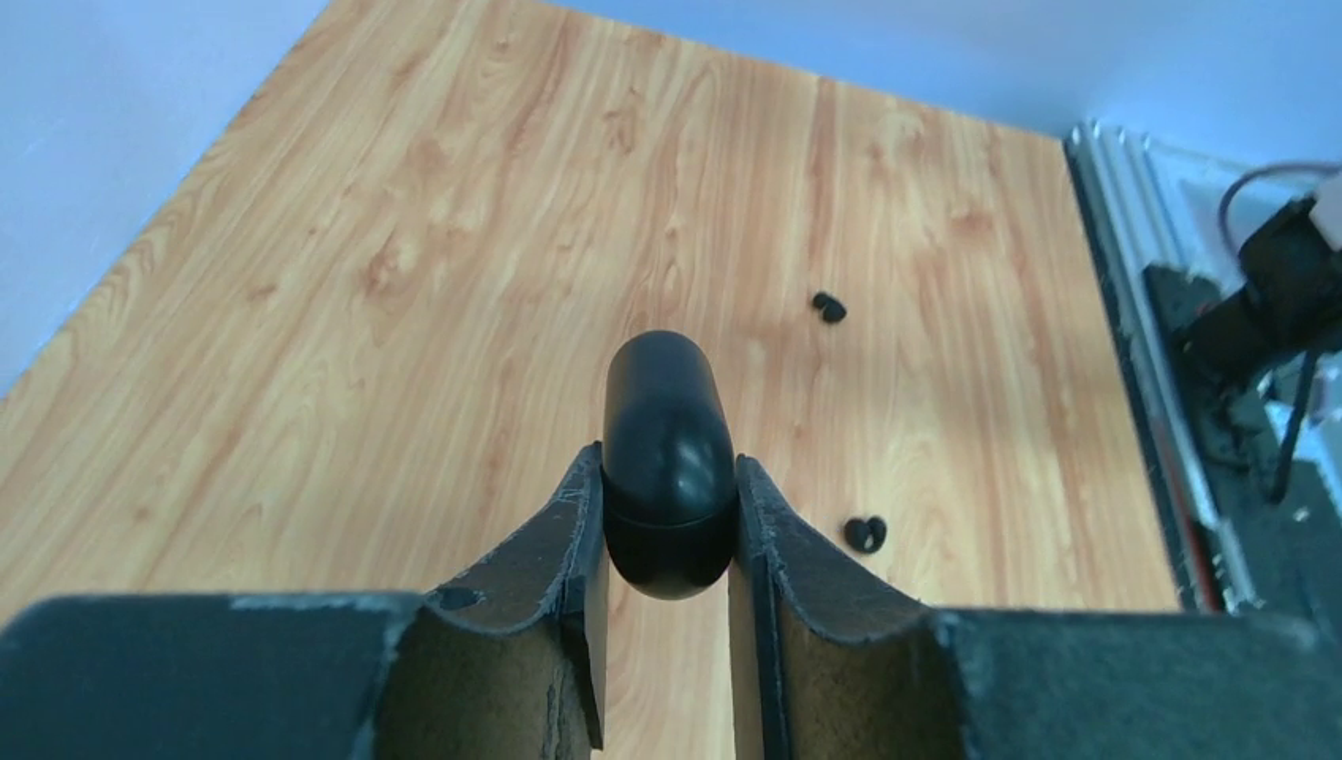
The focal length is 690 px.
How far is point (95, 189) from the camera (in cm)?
39.6
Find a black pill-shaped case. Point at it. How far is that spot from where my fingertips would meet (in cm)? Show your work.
Where the fingertips would meet: pixel (676, 466), depth ~ 14.9 cm
Black pill-shaped case: pixel (665, 398), depth ~ 12.4 cm
Ahead = object depth - fingertip depth = 12.4 - 14.9 = -2.5 cm
Right of the fingertips ~ -0.2 cm
Down from the fingertips ~ -1.5 cm
Distance = sqrt(ahead**2 + right**2 + down**2) = sqrt((-2.5)**2 + (-0.2)**2 + (-1.5)**2) = 2.9 cm
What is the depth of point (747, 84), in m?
0.65
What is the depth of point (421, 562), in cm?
36.3
